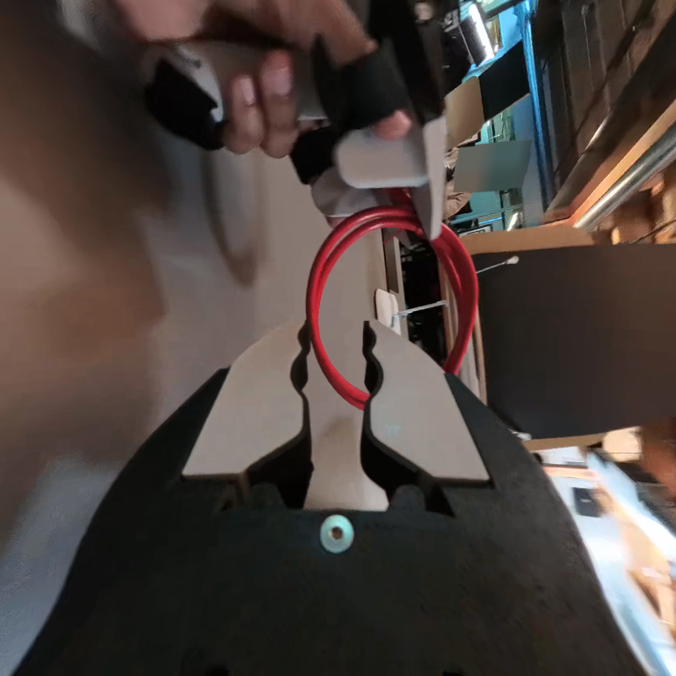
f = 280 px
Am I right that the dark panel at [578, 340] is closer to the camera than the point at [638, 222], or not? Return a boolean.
True
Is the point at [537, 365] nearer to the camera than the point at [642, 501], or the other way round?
The point at [537, 365].
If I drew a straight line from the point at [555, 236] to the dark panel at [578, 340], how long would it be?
About 16.3 cm.
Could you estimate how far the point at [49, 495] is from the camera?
About 10.0 cm.
